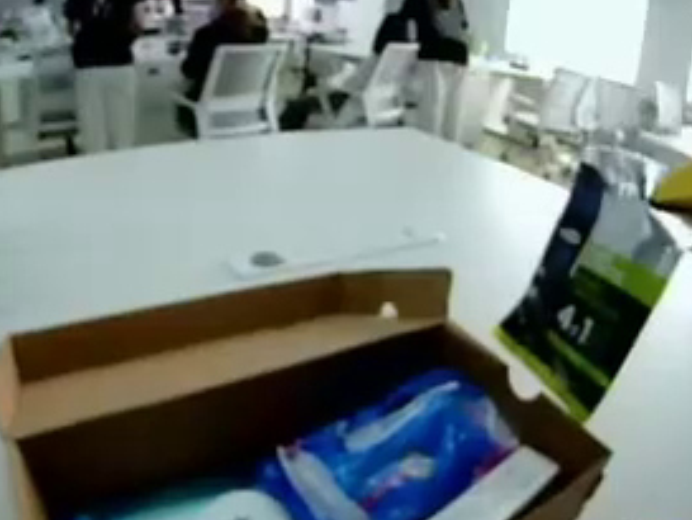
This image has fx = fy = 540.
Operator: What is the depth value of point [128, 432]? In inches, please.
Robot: 10.4 inches
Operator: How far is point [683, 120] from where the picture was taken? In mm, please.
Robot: 3970 millimetres
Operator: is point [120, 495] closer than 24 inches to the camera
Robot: yes
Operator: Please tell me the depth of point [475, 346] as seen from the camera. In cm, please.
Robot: 34.5 centimetres
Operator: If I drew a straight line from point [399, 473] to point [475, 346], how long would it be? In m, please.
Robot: 0.108 metres
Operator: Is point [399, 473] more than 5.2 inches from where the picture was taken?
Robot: yes
